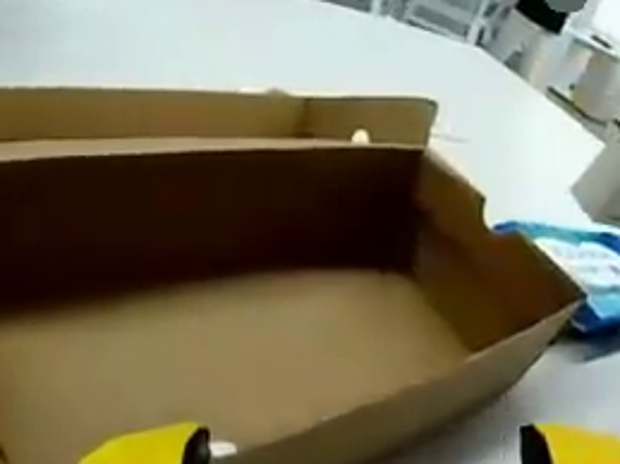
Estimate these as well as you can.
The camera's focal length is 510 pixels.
From where the picture was taken, pixel (x=408, y=324) is about 0.323 m away.
From where the picture was taken, the open cardboard shoe box at (x=221, y=321) is about 0.281 m away.
From where the picture was taken, pixel (x=266, y=285) is about 0.315 m away.
From where the picture was taken, pixel (x=101, y=63) is about 0.494 m away.
From where the picture was taken, pixel (x=101, y=443) is about 0.202 m away.
From where the picture was taken, pixel (x=494, y=39) is about 3.341 m away.
Pixel (x=202, y=379) lies at roughly 0.247 m from the camera.
The picture puts pixel (x=551, y=63) at a depth of 3.736 m.
